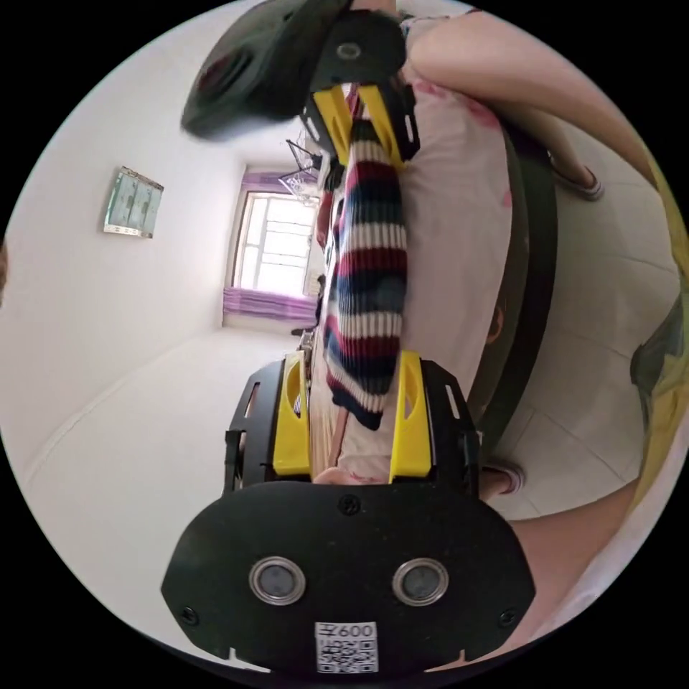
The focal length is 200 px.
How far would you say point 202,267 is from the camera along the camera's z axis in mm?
3209

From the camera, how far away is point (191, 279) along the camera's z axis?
300.5cm

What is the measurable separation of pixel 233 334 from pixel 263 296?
46.61 inches

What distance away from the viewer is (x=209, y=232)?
3.046m

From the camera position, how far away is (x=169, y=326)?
2.679 m

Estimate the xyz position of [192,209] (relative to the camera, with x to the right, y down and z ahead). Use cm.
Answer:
(-259.5, -237.6, 231.0)

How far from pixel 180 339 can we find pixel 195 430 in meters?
2.205

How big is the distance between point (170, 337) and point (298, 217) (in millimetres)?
4019

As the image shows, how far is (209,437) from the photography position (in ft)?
6.009

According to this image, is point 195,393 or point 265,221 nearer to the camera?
point 195,393

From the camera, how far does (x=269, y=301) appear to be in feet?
15.575

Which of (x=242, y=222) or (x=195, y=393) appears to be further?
(x=242, y=222)

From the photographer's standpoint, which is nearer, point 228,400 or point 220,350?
point 228,400

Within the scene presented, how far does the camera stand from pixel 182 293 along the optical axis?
2833 millimetres

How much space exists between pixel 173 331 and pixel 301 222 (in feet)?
12.770

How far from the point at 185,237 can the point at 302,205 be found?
9.890 ft

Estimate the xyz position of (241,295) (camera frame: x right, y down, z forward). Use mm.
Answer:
(-2575, -1364, 4479)

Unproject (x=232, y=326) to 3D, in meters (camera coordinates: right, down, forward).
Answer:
(-2.946, -0.642, 4.756)

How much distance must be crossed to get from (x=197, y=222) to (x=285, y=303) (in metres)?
2.804

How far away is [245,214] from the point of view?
3856mm

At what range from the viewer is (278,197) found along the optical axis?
12.969 feet
